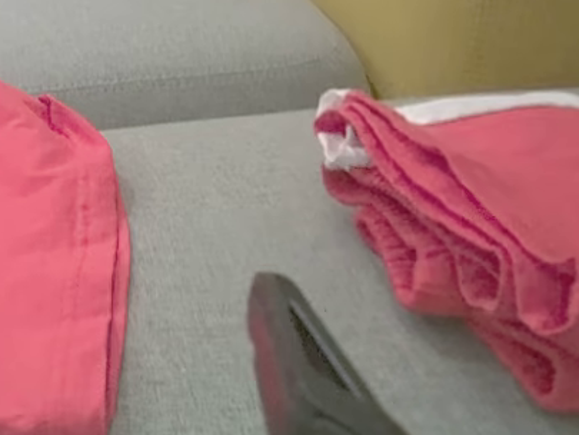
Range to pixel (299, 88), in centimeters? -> 61.6 centimeters.
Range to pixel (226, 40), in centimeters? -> 61.4 centimeters.
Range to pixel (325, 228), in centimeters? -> 29.8 centimeters.
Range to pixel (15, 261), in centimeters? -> 25.4 centimeters.
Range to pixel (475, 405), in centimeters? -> 22.2 centimeters.
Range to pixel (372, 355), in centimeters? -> 23.5 centimeters.
